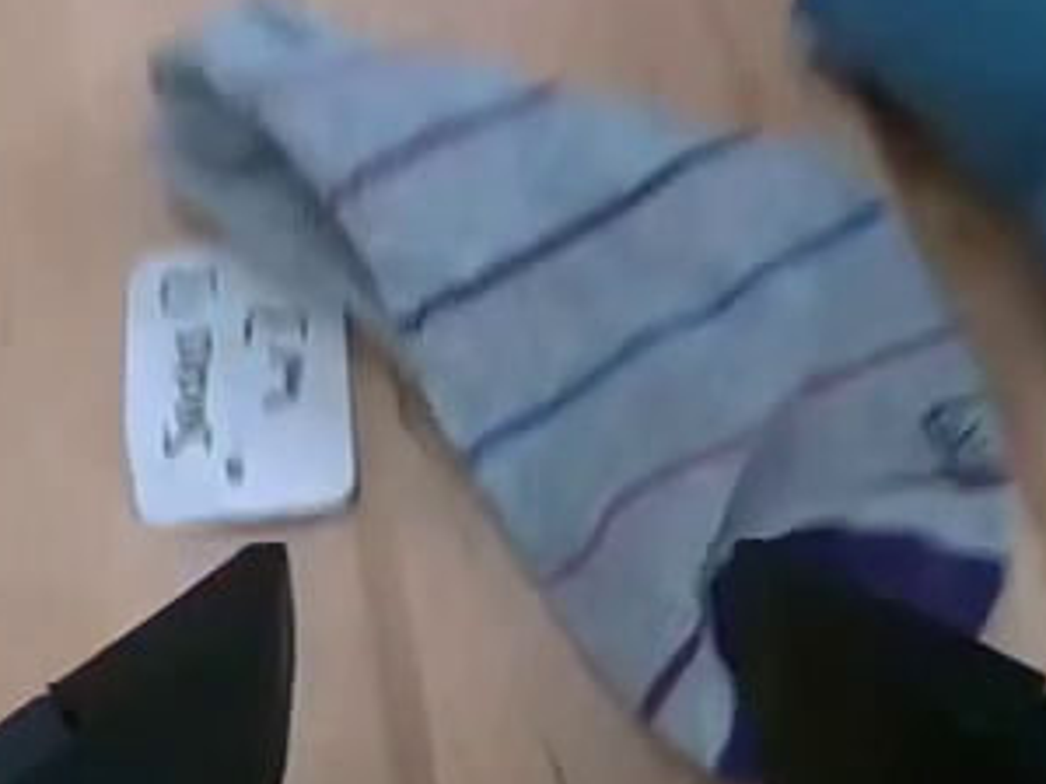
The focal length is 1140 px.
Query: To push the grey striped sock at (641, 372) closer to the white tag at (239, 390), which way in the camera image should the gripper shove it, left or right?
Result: Left.
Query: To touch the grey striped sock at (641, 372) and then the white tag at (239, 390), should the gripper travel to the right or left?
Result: Left.
